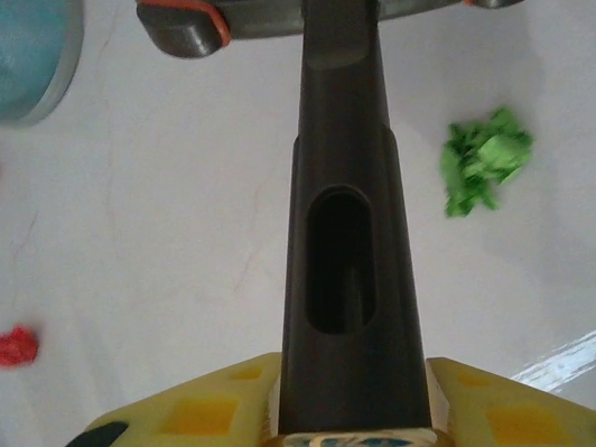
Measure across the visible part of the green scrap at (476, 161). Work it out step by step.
True size ≈ 5.3 cm
Edge pixels: (440, 166), (530, 156)
Size in pixels = sqrt((530 - 440)^2 + (166 - 156)^2) = 91 px
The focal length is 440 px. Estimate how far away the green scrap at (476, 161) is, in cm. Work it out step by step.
Depth = focal length * true size / size in pixels = 440 * 5.3 / 91 = 25.6 cm
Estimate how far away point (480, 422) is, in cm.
6.8
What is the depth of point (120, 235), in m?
0.414
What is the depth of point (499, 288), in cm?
29.2
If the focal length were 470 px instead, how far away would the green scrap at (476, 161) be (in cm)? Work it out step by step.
Depth = focal length * true size / size in pixels = 470 * 5.3 / 91 = 27.4 cm
